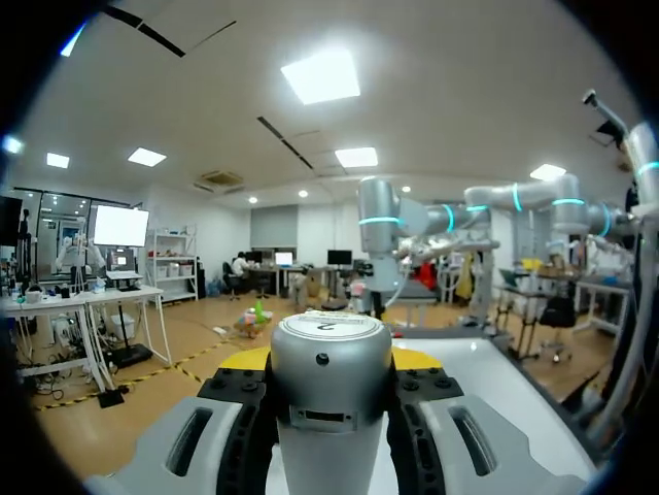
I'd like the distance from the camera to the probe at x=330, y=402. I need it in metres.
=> Approx. 0.072m.
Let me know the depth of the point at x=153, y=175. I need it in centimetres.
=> Approx. 302.1cm.
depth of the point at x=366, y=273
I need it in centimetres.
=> Approx. 52.2cm.
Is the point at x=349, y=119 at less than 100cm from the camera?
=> Nope.
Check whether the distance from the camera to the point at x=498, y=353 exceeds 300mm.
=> Yep.
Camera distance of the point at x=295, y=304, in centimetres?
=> Approx. 399.1cm.
